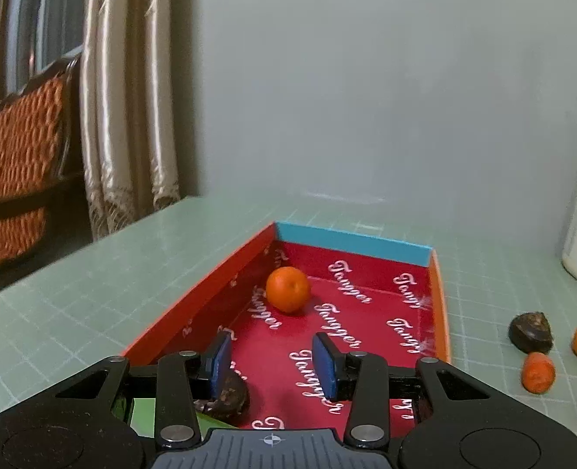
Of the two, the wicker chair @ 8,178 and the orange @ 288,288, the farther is the wicker chair.
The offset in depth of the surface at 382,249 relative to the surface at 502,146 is -0.13 meters.
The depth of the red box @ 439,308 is 0.21 meters.
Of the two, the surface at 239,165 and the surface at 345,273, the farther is the surface at 239,165.
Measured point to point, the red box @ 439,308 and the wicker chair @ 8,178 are 1.17 meters apart.
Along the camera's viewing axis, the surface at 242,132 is 0.62 meters out.
